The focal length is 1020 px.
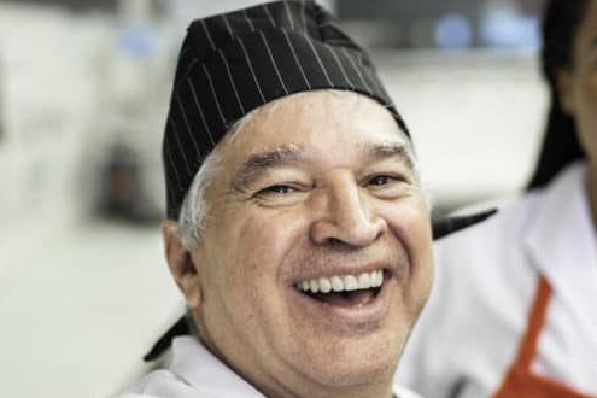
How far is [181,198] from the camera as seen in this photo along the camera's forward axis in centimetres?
101

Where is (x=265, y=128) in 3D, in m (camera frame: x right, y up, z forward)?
(-0.03, 0.06, 0.93)

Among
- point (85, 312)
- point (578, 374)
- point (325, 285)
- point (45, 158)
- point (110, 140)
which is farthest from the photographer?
point (110, 140)

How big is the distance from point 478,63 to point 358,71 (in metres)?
4.11

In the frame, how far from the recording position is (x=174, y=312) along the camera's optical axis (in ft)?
10.1

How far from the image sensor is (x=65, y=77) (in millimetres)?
4172

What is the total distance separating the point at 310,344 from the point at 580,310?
733 mm

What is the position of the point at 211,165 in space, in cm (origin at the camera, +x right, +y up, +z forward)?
(-8, 3, 95)

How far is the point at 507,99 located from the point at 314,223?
428cm

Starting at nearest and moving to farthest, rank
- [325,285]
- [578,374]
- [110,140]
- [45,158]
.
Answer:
[325,285]
[578,374]
[45,158]
[110,140]

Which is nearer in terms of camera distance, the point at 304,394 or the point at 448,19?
the point at 304,394

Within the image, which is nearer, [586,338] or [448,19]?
[586,338]

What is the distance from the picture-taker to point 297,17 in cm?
103

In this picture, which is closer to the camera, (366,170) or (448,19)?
(366,170)

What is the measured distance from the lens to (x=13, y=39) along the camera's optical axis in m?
3.56

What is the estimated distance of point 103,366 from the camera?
2.49 metres

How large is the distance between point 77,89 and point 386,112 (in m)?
3.53

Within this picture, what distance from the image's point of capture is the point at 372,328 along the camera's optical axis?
93cm

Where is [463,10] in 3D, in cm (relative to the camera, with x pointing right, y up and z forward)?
(81, 93, 498)

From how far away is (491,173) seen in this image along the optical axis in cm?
512

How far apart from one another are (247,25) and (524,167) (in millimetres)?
4309

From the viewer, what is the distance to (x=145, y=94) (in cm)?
498

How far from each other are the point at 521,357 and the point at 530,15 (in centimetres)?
368
